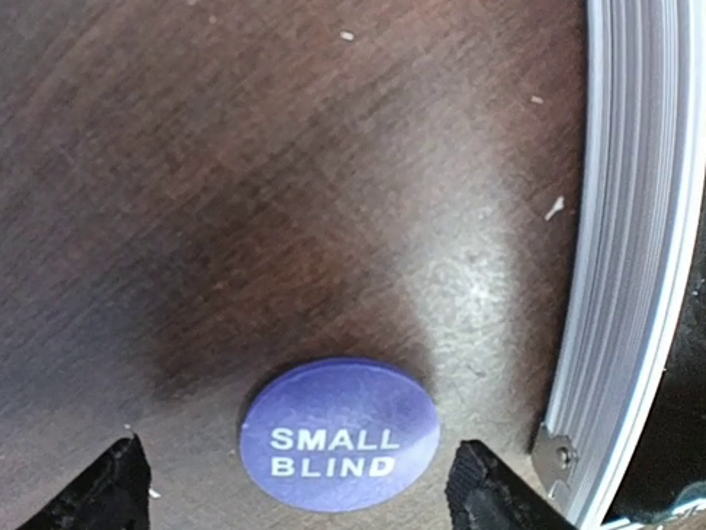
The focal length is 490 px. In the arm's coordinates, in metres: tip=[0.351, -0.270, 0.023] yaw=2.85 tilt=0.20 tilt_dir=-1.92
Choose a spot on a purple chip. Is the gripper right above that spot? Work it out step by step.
Purple chip: pixel (340, 434)
Going straight down, the gripper lands at: (297, 442)
Gap right in the image ≈ 0.009 m
Gap up in the image ≈ 0.002 m
Image right, in the arm's axes = (cos(yaw), sin(yaw)) = (cos(2.85), sin(2.85)) = (-0.958, 0.287)
Image up, in the arm's axes = (-sin(yaw), cos(yaw)) = (-0.287, -0.958)
Move = gap right * image right + gap up * image up = 0.009 * (-0.958, 0.287) + 0.002 * (-0.287, -0.958) = (-0.009, 0.001) m
Goal = tip + move = (0.351, -0.270) + (-0.009, 0.001) = (0.342, -0.269) m
Length of the move = sqrt((-0.009)^2 + 0.001^2) = 0.009 m
Lined up (within 0.02 m)? 0.009 < 0.02, so yes
